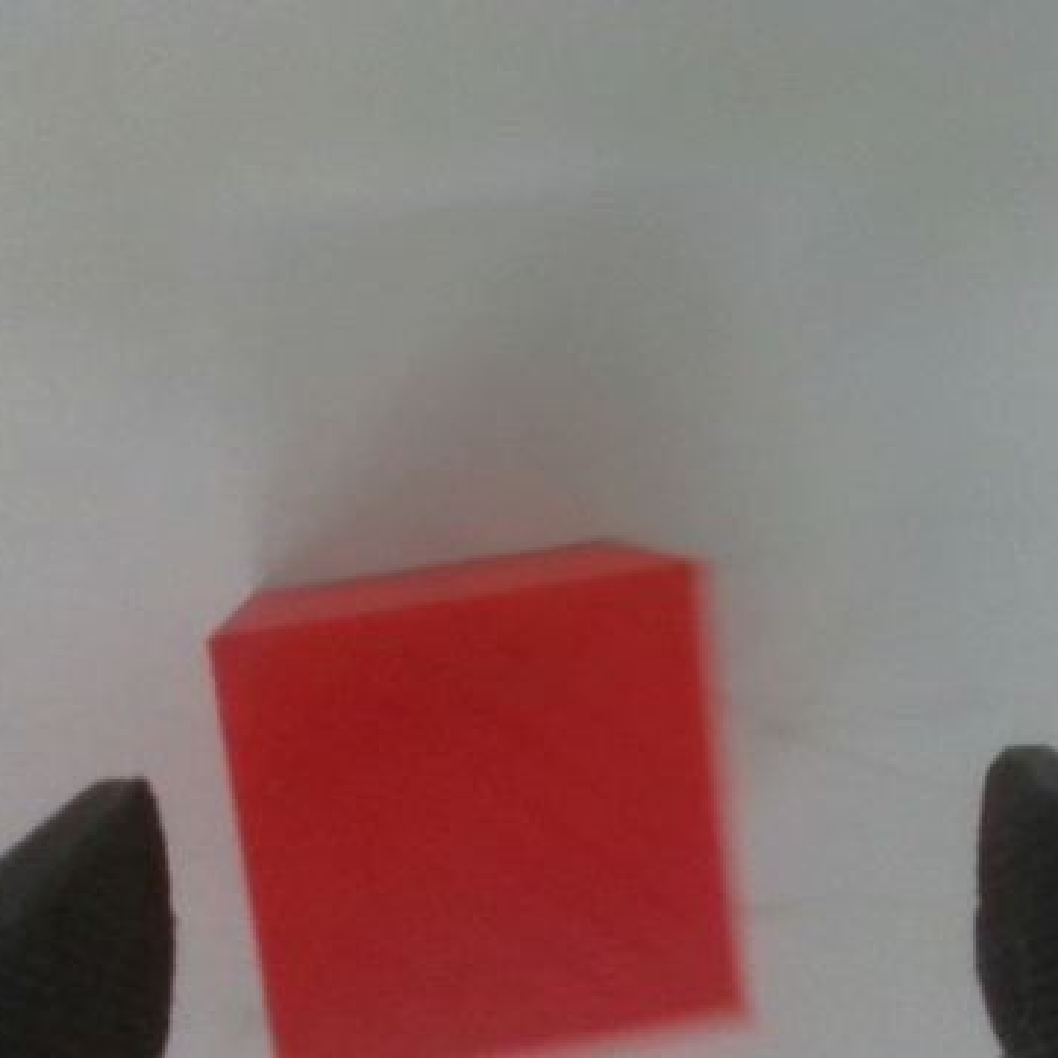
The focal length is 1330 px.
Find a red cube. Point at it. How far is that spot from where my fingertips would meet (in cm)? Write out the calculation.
Where the fingertips would meet: pixel (600, 855), depth ≈ 11.9 cm
Red cube: pixel (474, 794), depth ≈ 14.4 cm
Ahead = object depth - fingertip depth = 14.4 - 11.9 = 2.5 cm
Right of the fingertips ≈ -1.3 cm
Down from the fingertips ≈ 0.0 cm
Straight-line distance = √(ahead² + right² + down²) = √(2.5² + (-1.3)² + 0.0²) = 2.8 cm
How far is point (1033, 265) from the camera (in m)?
0.18
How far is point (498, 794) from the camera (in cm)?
14.5
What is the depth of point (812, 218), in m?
0.18
